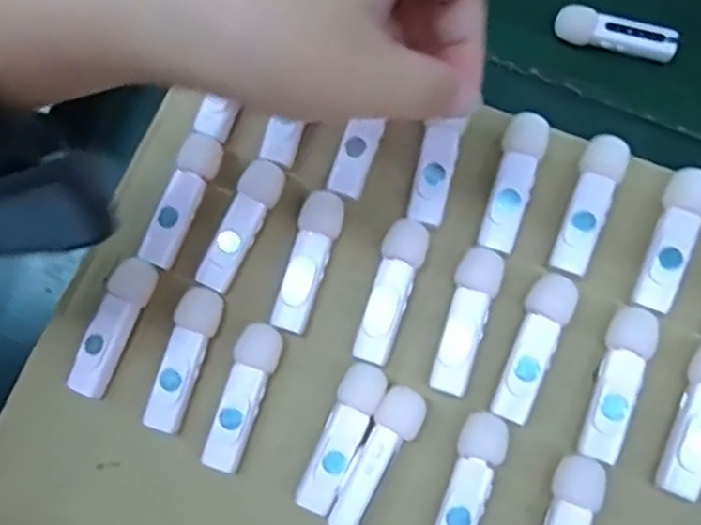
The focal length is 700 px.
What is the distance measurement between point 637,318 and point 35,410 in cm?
26.9

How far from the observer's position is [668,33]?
385 millimetres

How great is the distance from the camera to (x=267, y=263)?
1.077 feet

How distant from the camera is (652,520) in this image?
28.7cm

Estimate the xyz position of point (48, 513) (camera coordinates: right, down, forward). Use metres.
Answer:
(-0.135, 0.112, 0.306)

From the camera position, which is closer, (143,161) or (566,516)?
(566,516)

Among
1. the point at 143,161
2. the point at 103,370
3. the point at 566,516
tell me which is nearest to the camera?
the point at 566,516

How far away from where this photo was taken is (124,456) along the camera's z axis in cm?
31.1

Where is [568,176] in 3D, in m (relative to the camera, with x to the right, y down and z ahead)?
(0.099, -0.039, 0.320)

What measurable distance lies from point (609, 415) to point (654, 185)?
0.343 ft

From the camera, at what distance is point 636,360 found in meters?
0.29

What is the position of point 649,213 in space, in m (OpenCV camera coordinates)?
(0.133, -0.022, 0.313)

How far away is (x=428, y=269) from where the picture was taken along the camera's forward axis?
0.32 metres

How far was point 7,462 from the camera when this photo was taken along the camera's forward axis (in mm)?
310

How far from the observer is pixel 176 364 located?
0.30 meters

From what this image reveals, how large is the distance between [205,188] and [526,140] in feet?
0.50

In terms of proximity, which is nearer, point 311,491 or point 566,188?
point 311,491

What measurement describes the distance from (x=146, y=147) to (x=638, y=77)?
280mm

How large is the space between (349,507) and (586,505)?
94mm

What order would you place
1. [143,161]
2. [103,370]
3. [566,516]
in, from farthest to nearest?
[143,161] > [103,370] > [566,516]

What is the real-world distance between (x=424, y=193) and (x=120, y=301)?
14.7 centimetres

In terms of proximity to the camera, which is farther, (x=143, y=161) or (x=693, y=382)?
(x=143, y=161)

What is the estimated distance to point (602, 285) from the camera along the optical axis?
1.021 feet
